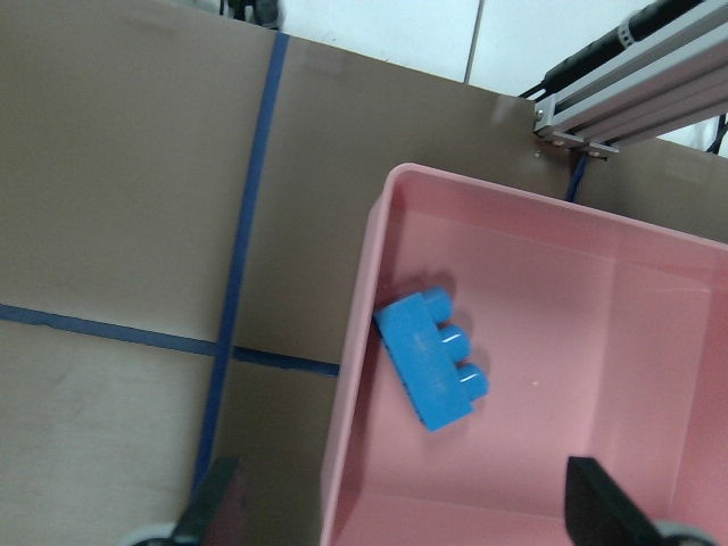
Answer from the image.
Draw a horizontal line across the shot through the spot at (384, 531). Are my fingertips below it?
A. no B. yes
A.
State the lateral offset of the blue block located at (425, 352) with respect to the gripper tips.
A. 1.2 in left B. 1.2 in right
B.
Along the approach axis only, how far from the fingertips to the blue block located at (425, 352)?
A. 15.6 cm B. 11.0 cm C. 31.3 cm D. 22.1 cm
D.
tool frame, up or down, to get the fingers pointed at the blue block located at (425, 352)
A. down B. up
A.
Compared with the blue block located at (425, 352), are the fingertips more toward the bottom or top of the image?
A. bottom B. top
A.
